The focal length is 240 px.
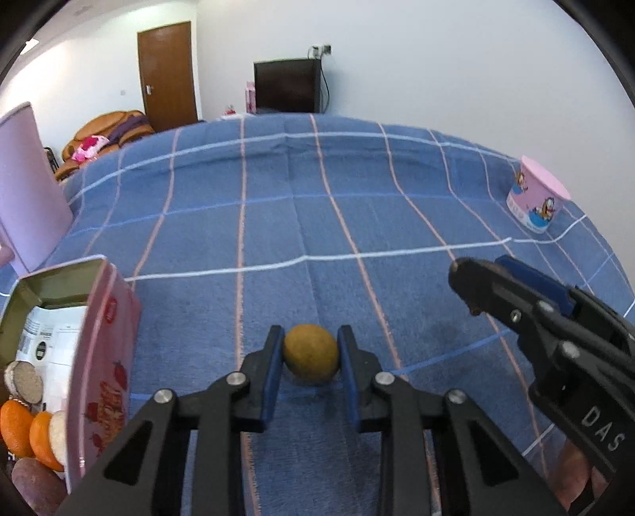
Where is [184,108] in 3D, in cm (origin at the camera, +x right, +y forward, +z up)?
(-205.1, 289.1, 263.7)

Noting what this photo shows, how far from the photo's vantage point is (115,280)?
113 millimetres

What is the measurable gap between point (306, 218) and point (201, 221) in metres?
0.10

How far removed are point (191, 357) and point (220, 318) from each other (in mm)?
31

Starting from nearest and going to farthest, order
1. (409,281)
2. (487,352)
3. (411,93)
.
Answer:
(487,352) → (409,281) → (411,93)

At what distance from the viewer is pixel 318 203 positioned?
0.753 feet

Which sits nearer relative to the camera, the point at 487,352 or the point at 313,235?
the point at 487,352

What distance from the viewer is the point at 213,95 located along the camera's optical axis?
2507mm

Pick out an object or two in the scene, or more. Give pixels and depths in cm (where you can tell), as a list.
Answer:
- dark reddish fruit [38,486]
- open pink tin box [104,357]
- white printed package [55,337]
- blue checked cloth [309,222]: 20.8 cm
- small yellow-brown round fruit [310,353]: 10.0 cm

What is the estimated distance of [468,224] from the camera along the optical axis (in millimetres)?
226

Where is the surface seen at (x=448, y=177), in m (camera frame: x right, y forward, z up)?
(0.190, 0.278, 0.130)

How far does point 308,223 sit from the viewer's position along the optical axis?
20.6 centimetres

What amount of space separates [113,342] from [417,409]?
0.15 meters

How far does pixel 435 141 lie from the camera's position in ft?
0.90

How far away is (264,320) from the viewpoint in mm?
142

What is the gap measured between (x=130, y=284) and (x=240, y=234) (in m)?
0.10

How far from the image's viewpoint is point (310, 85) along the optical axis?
3.767 ft

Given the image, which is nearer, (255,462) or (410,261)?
(255,462)
